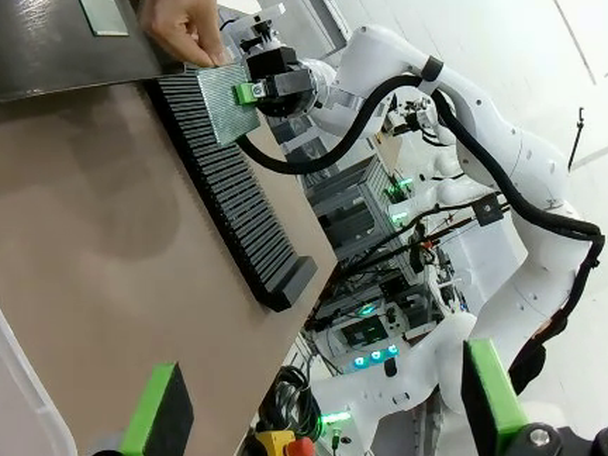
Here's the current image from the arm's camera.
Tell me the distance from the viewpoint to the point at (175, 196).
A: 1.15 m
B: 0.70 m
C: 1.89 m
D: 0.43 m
B
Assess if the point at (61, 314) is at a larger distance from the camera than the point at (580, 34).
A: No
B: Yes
A
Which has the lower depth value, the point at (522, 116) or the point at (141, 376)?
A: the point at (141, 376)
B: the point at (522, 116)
A
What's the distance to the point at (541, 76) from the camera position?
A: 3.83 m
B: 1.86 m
A
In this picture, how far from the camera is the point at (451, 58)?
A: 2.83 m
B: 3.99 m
B
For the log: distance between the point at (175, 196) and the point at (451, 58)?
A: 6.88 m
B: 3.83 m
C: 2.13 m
B
